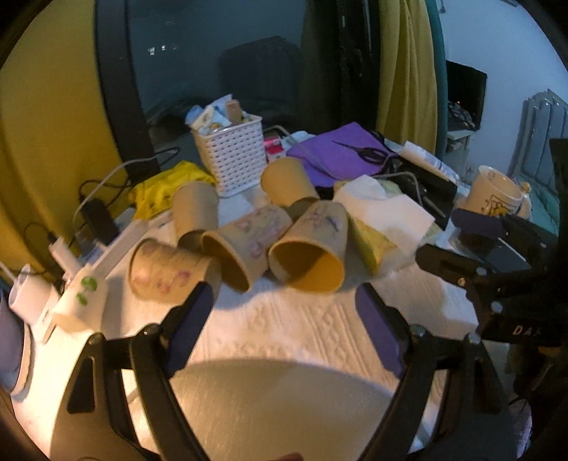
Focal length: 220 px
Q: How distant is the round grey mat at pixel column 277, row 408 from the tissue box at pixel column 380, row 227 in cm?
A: approximately 19.0cm
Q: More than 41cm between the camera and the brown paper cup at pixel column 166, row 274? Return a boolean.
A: false
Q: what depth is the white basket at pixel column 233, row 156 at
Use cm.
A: approximately 32.1cm
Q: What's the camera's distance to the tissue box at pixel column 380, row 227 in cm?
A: approximately 19.9cm
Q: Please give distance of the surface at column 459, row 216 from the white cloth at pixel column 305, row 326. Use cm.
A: approximately 17.9cm
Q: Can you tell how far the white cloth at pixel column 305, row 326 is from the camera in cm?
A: approximately 18.8cm
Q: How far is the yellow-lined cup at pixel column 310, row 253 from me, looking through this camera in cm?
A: approximately 22.5cm
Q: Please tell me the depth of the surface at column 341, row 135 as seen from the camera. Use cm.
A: approximately 41.1cm
